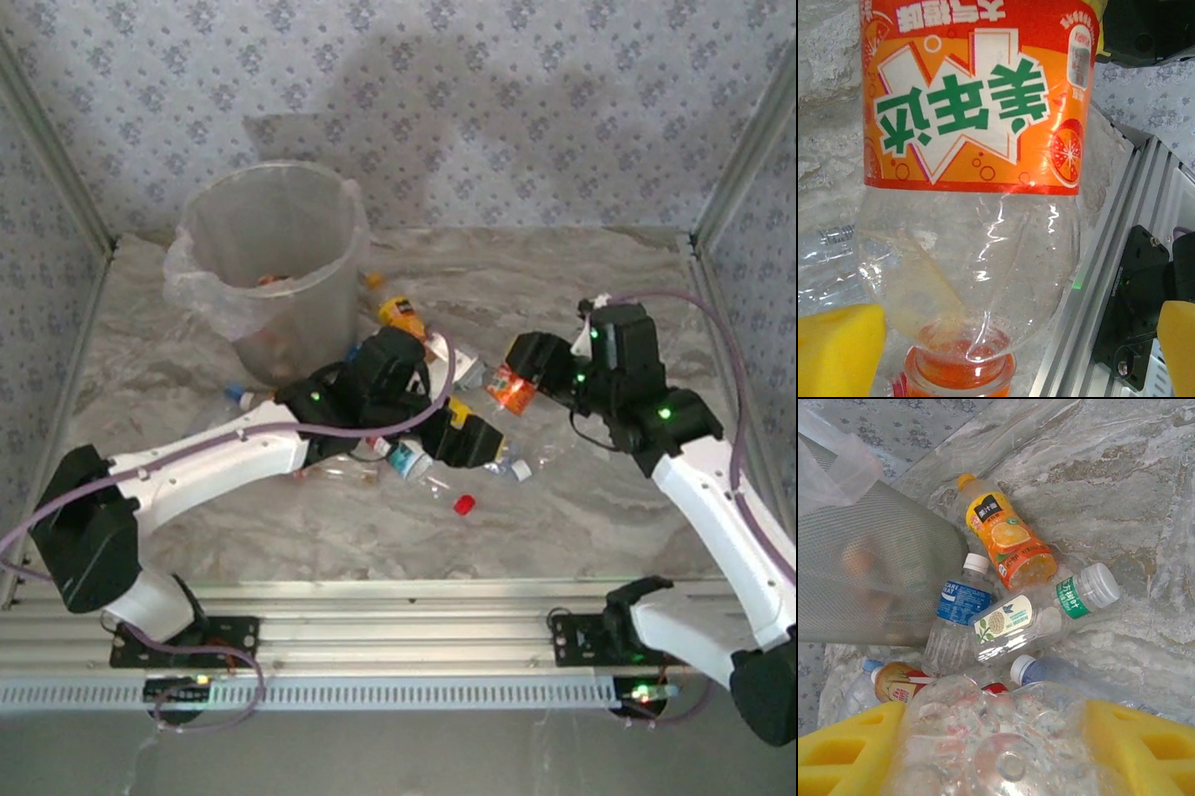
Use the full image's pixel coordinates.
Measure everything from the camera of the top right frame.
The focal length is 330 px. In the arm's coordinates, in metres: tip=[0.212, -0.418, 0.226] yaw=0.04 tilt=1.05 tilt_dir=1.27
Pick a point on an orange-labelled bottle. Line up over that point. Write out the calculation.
Orange-labelled bottle: at (979, 103)
Going straight down, the gripper lands at: (885, 357)
Offset right in the image: about -0.032 m (measured in the arm's xy plane; from this camera angle, the point appears right of the landing spot)
Offset up in the image: about 0.034 m
Image right, in the arm's axes = (cos(yaw), sin(yaw)) = (cos(0.04), sin(0.04)) = (0.999, 0.040)
Image up, in the arm's axes = (-sin(yaw), cos(yaw)) = (-0.040, 0.999)
Move = offset right * image right + offset up * image up = -0.032 * (0.999, 0.040) + 0.034 * (-0.040, 0.999) = (-0.033, 0.033) m
Goal = tip + move = (0.212, -0.418) + (-0.033, 0.033) = (0.179, -0.385) m
Distance to move = sqrt((-0.033)^2 + 0.033^2) = 0.047 m
Lined up to begin with (within 0.02 m)? 0.047 >= 0.02, so no
